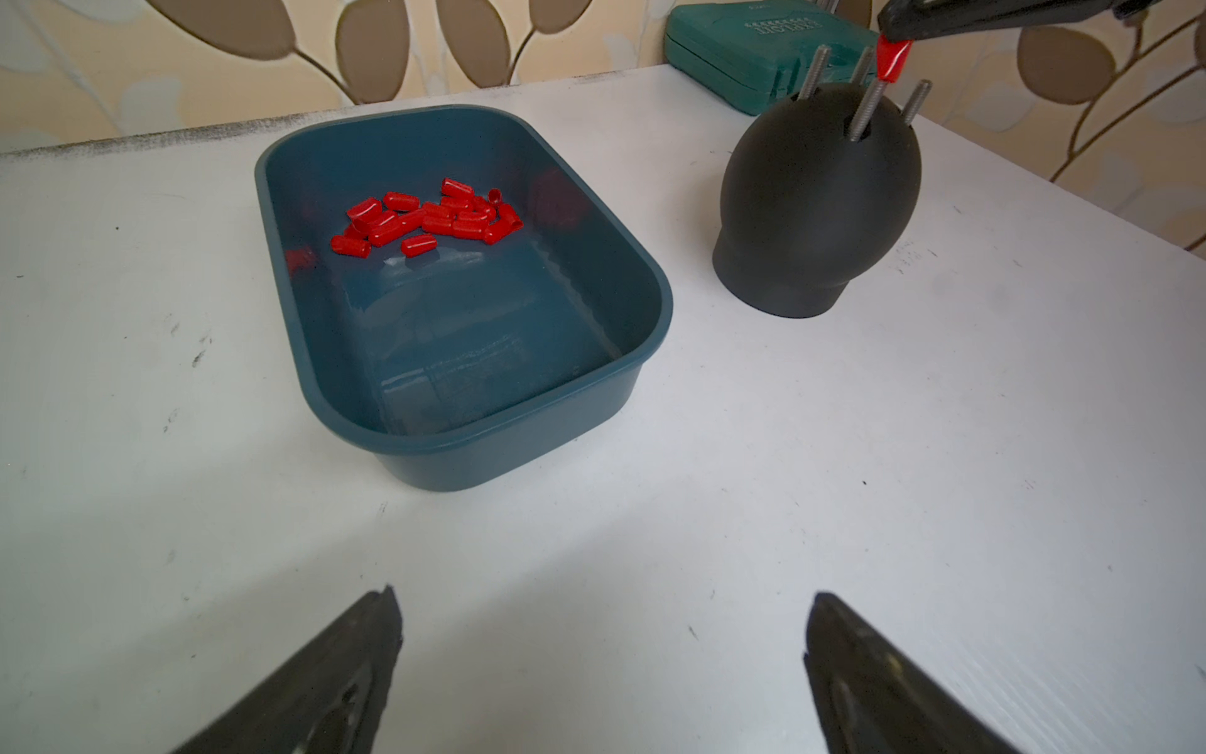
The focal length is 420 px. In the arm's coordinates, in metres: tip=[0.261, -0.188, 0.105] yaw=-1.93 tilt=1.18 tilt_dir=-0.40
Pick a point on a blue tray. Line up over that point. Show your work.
Blue tray: at (467, 352)
Where the gripper would land: (576, 677)
Offset right in the image ≈ -0.073 m
Offset up in the image ≈ 0.152 m
Image right, in the arm's axes = (cos(yaw), sin(yaw)) = (cos(-1.93), sin(-1.93)) = (-0.352, -0.936)
Image up, in the arm's axes = (-sin(yaw), cos(yaw)) = (0.936, -0.352)
Move = offset right × image right + offset up × image up = -0.073 × (-0.352, -0.936) + 0.152 × (0.936, -0.352) = (0.168, 0.015) m
Target = tip + move = (0.261, -0.188) + (0.168, 0.015) = (0.429, -0.173) m
Length of the move = √(0.168² + 0.015²) = 0.169 m
Lined up before the move (within 0.02 m)? 0.169 ≥ 0.02, so no
